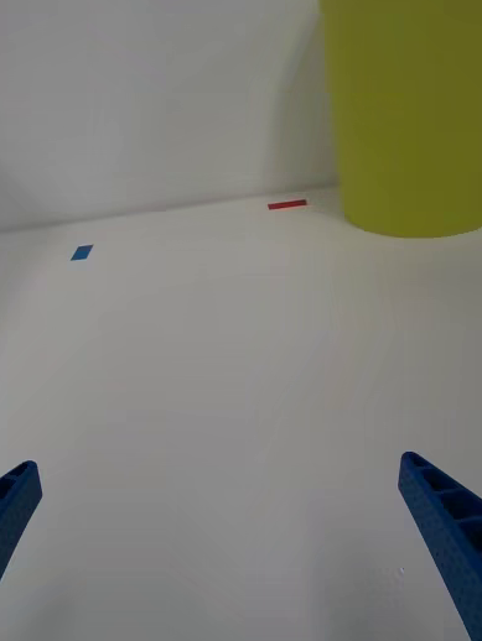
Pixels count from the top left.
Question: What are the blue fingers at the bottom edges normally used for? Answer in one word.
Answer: Gripping

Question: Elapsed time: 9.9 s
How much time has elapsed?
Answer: The elapsed time is 9.9 s.

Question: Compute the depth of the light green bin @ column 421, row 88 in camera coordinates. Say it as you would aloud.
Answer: thirty-nine centimetres

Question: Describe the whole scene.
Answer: Two dark blue gripper fingers reach in from the lower edges over a mostly empty white surface. A yellow-green rounded object stands at the upper right, and a small blue mark and a small red mark lie near the back, in front of a pale wall.

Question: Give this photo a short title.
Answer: Gripper over a white surface

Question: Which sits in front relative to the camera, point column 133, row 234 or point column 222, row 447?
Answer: point column 222, row 447

